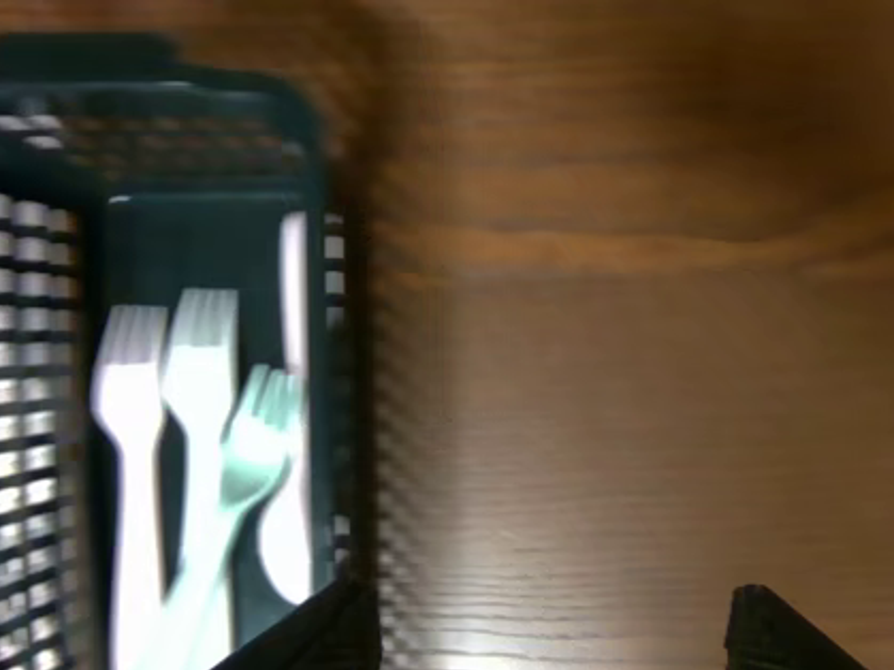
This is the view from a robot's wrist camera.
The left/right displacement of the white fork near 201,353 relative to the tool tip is 5.4 in to the left.
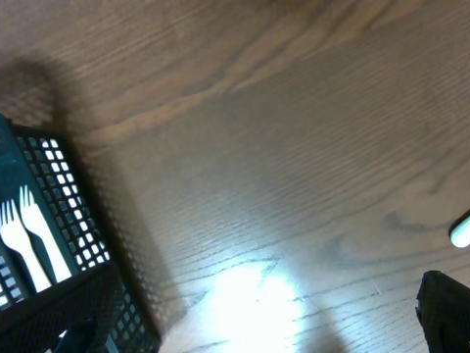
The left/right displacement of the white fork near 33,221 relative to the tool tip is 9.7 in to the left.
